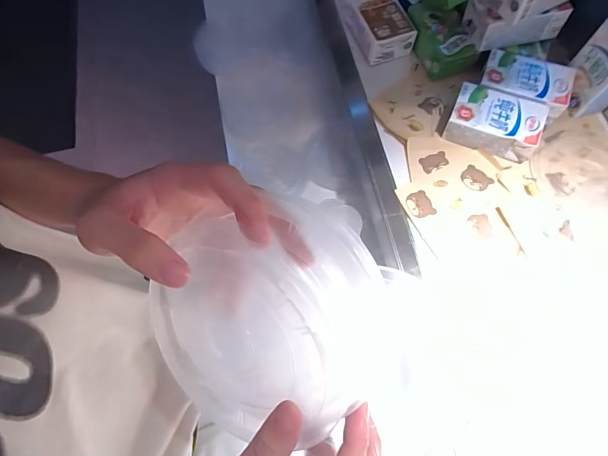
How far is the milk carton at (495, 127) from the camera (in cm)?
46.7
